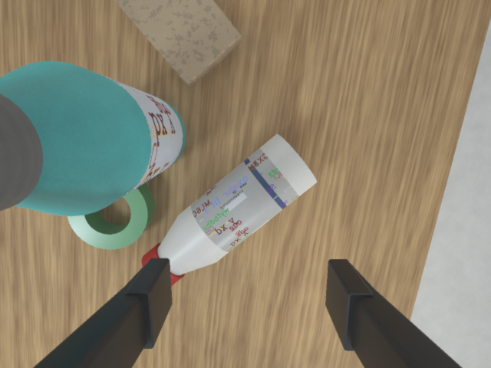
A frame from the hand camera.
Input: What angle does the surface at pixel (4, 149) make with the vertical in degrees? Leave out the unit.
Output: 0
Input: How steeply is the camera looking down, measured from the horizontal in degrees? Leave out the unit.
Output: 78
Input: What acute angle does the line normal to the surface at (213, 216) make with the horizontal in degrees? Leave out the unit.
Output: 65
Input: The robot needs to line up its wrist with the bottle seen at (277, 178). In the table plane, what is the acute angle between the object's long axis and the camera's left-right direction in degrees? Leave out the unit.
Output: 39
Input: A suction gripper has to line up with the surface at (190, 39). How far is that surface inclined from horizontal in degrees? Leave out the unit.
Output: 0
